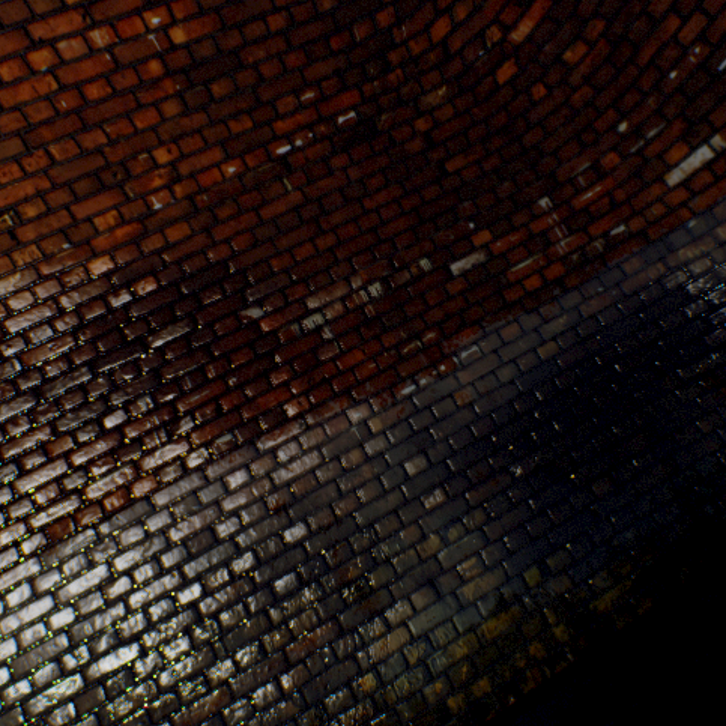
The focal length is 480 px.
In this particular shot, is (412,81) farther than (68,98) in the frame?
Yes

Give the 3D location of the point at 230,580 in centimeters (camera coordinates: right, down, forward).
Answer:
(-64, 104, 242)

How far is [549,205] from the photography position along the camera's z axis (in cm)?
276

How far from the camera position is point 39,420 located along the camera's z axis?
2.45 m

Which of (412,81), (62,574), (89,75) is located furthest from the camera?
(412,81)

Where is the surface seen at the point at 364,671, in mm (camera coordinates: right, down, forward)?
(9, 1434, 2380)

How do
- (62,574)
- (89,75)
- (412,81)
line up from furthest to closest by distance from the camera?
(412,81)
(62,574)
(89,75)

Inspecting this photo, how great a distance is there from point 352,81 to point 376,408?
1.79 meters

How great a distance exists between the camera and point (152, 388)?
252 cm

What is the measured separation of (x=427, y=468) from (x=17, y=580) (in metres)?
2.03

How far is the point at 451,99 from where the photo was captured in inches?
105

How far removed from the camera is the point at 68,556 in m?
2.40

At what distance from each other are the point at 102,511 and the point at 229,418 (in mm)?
735

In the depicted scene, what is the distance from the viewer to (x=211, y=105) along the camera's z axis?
239cm

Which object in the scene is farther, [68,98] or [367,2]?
[367,2]

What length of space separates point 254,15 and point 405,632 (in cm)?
312

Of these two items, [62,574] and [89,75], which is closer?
[89,75]

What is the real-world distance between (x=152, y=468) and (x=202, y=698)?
106cm

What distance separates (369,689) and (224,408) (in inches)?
58.8

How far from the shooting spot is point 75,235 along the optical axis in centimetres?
241

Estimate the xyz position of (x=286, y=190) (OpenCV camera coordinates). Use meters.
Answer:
(-0.42, -0.96, 2.59)

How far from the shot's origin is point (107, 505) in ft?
8.00

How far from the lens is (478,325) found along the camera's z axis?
8.81 feet
